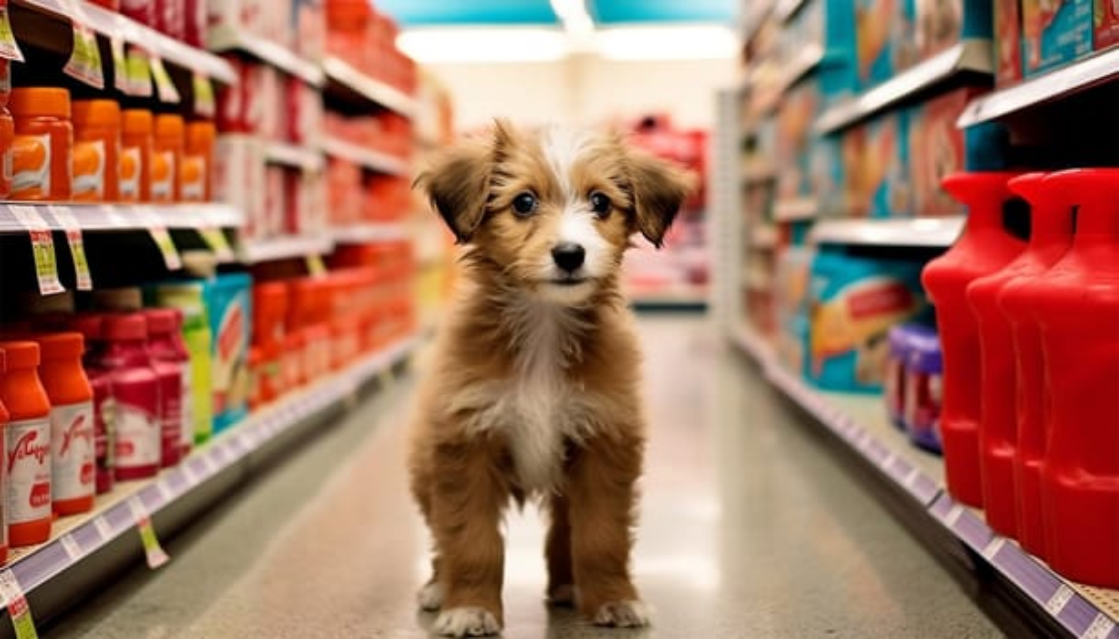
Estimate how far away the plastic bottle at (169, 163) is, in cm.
291.8
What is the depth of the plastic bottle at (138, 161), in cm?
270.6
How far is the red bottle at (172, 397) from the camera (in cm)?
275.0
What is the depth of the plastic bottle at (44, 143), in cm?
217.4
